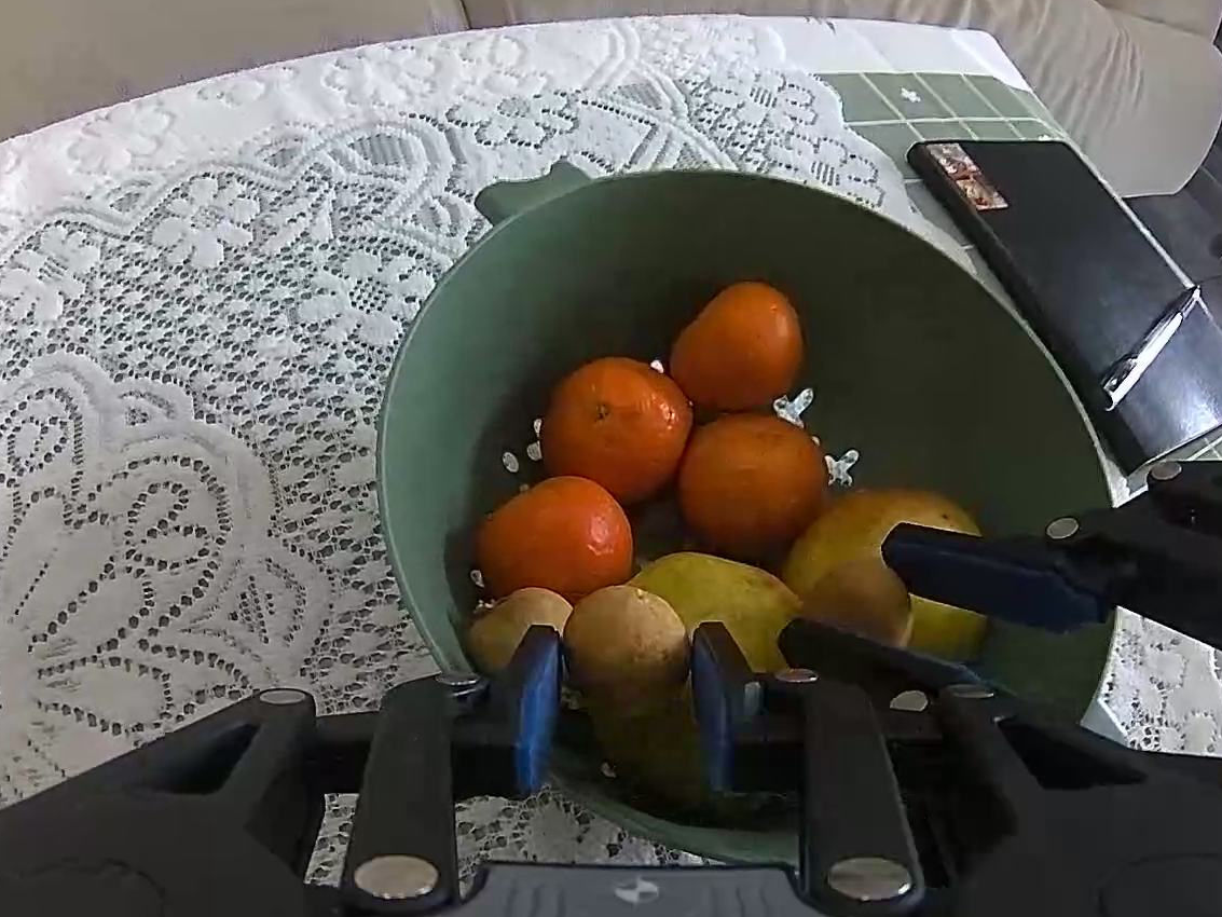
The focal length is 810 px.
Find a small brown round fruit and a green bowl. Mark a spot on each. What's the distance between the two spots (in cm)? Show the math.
Small brown round fruit: pixel (628, 658), depth ≈ 14.9 cm
Green bowl: pixel (945, 396), depth ≈ 25.3 cm
Gap across the image ≈ 11.9 cm
Depth gap = 25.3 − 14.9 = 10.4 cm
Total distance = √(gap across the image² + depth gap²) = √(11.9² + 10.4²) = 15.8 cm
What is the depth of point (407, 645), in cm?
22.8
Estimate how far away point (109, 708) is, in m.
0.20
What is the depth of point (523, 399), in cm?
24.8
